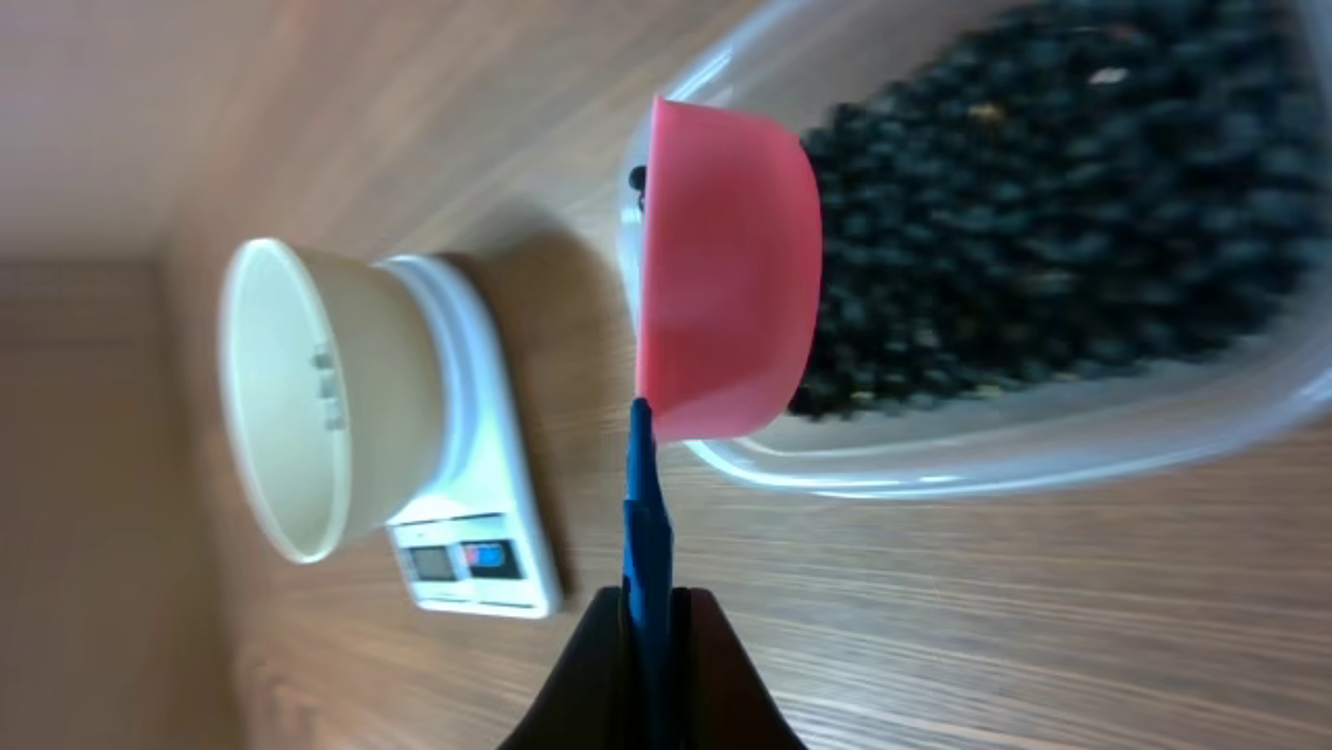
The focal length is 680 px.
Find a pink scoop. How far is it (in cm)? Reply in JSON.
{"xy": [733, 257], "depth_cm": 11.9}
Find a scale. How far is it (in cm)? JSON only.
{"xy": [465, 532], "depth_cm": 39.3}
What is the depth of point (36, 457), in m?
0.851
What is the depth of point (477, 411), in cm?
36.2
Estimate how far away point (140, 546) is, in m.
0.902
